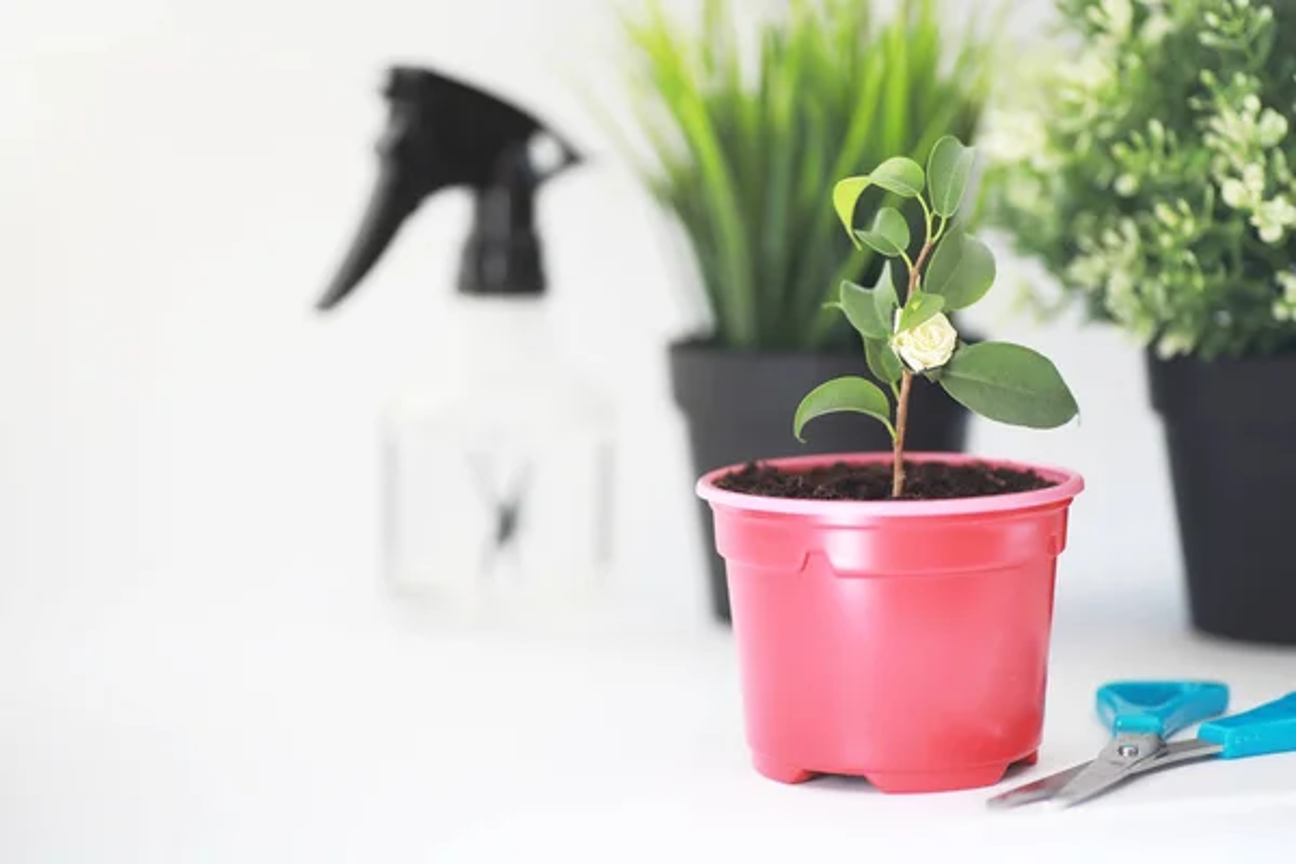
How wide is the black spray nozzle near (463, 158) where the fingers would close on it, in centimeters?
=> 7
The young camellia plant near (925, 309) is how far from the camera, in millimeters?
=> 756
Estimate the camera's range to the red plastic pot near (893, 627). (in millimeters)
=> 771
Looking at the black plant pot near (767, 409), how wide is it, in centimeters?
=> 9
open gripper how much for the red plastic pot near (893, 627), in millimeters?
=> 92
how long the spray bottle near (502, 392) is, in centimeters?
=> 20
